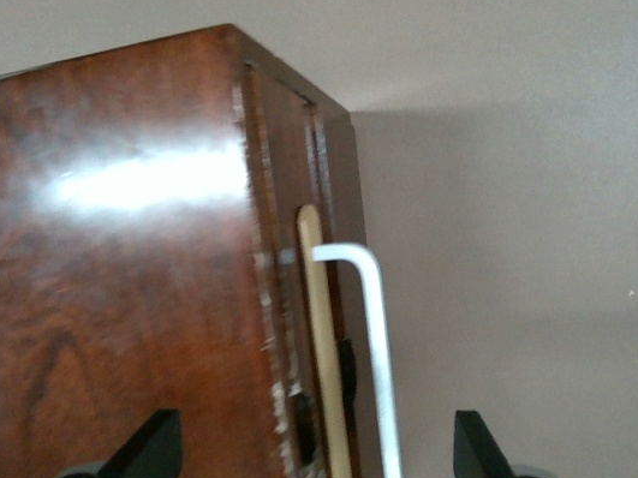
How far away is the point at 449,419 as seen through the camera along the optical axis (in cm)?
37.6

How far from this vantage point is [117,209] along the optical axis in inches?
7.72

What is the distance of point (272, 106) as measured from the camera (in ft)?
0.67

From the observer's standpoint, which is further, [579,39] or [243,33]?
[579,39]

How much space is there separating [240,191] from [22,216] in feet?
0.34

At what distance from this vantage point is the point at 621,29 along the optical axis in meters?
0.32

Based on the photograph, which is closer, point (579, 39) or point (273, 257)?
point (273, 257)

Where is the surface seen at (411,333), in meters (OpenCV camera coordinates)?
(0.077, 0.078, 0.379)

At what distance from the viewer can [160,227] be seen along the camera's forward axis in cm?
19.1

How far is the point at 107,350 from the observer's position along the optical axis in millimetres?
205

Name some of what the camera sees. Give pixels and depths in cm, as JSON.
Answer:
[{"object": "white loop handle", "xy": [380, 362], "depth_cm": 22.7}]

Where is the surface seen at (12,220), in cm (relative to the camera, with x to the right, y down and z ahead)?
(-13.5, -0.8, 21.2)

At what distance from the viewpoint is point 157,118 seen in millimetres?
187

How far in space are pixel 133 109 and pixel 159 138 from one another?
0.051 feet

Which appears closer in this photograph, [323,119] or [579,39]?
[323,119]

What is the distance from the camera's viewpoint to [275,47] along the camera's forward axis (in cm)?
38.8

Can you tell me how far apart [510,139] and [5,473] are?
14.51 inches

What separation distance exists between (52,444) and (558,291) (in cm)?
33.6
